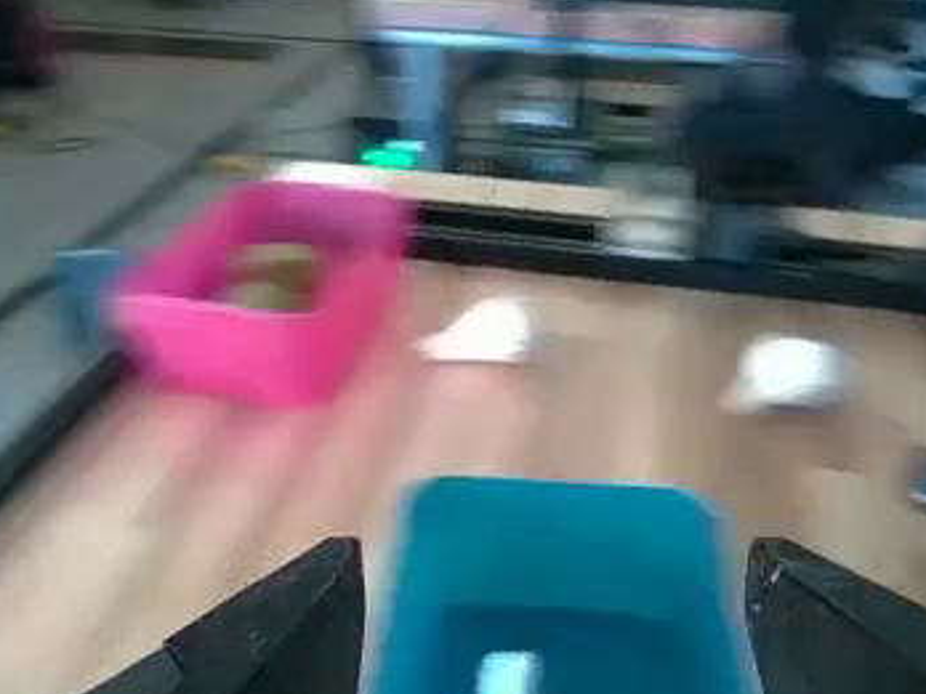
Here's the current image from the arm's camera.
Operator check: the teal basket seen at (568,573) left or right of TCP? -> That's right.
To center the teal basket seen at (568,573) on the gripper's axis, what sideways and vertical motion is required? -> It's 2.4 cm right and 13.2 cm down.
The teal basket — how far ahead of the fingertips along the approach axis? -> 23.9 cm forward.
